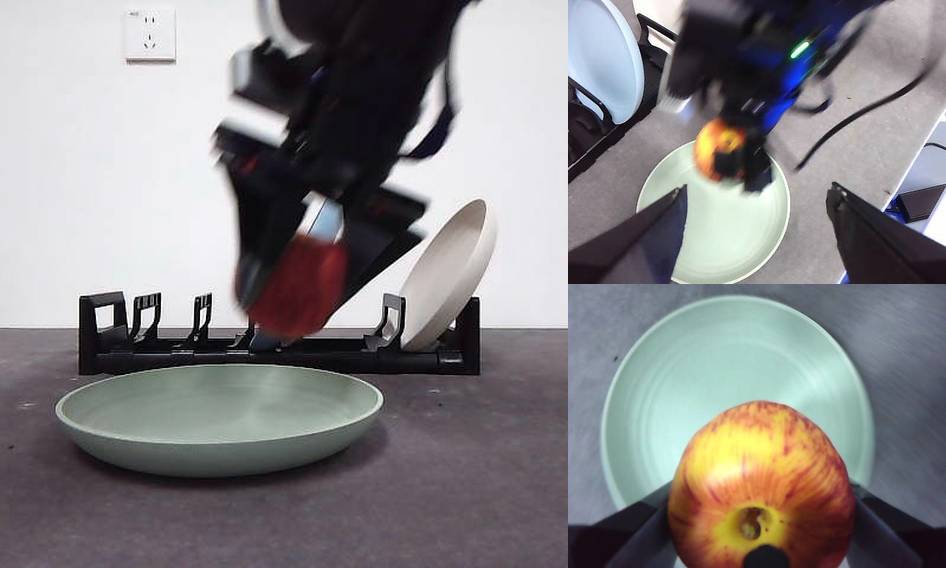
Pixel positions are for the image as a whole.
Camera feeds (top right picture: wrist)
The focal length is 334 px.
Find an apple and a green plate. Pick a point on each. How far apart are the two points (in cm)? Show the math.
Apple: pixel (708, 149), depth ≈ 30.1 cm
Green plate: pixel (717, 238), depth ≈ 43.3 cm
Offset across the image ≈ 12.4 cm
Depth offset = 43.3 − 30.1 = 13.2 cm
Straight-line distance = √(offset across the image² + depth offset²) = √(12.4² + 13.2²) = 18.1 cm
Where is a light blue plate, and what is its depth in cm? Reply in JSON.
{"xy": [599, 52], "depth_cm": 51.0}
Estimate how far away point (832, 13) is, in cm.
23.8
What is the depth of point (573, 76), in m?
0.532
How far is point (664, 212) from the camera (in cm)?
10.5
